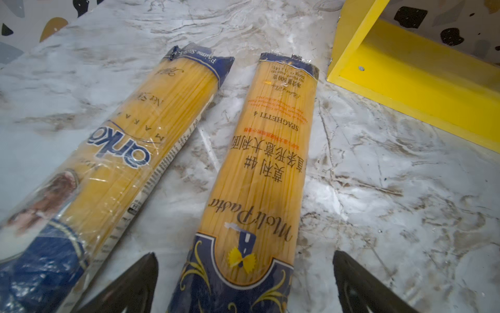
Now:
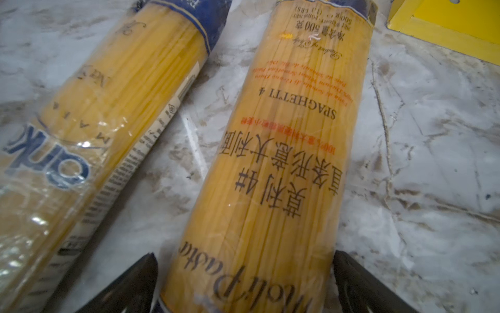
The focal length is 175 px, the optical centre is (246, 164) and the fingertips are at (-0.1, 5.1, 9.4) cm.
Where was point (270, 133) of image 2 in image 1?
[262, 137]
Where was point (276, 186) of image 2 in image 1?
[268, 165]
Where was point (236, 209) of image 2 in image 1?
[245, 177]
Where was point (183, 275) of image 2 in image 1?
[215, 216]
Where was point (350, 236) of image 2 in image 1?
[311, 202]
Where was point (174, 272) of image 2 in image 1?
[207, 217]
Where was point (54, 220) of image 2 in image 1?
[127, 187]
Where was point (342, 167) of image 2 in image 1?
[303, 157]
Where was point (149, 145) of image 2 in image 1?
[181, 145]
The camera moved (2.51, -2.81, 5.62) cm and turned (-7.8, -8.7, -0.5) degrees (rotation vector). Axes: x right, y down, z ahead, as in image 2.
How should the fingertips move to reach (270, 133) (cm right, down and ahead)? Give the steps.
Same point in image 1: (262, 137)
Lens distortion: small
Without the rotation = (262, 137) rotated by (7.8, 8.7, 0.5) degrees = (291, 111)
Disparity in y = 111 − 133 = -22 px
Pixels from centre = 111 − 164 = -53 px
Depth = (focal length × move down − pixels from centre × move ahead) / disparity = (175 × (-2.81) − (-53) × 5.62) / (-22) = (-491.75 − (-297.86)) / (-22) = -193.89 / (-22) = 8.8 cm
Right of the camera ≈ 1.2 cm
Down from the camera ≈ -1.4 cm
Offset = (right, down, depth) − fingertips = (1.2, -1.4, 8.8) − (-0.1, 5.1, 9.4) = (1.3, -6.5, -0.6) cm
Would the fingertips close on that exact spot? no
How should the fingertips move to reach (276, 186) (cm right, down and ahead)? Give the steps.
Same point in image 1: (268, 165)
Lens distortion: small
Without the rotation = (268, 165) rotated by (7.8, 8.7, 0.5) degrees = (296, 141)
Disparity in y = 141 − 186 = -45 px
Pixels from centre = 141 − 164 = -23 px
Depth = (focal length × move down − pixels from centre × move ahead) / disparity = (175 × (-2.81) − (-23) × 5.62) / (-45) = (-491.75 − (-129.26)) / (-45) = -362.49 / (-45) = 8.1 cm
Right of the camera = (x − centre x) × depth / focal length = (276 − 246) × 8.1 / 175 = 1.4 cm
Down from the camera = (y − centre y) × depth / focal length = (186 − 164) × 8.1 / 175 = 1.0 cm
Offset = (right, down, depth) − fingertips = (1.4, 1.0, 8.1) − (-0.1, 5.1, 9.4) = (1.5, -4.1, -1.3) cm
Would the fingertips close on that exact spot? no
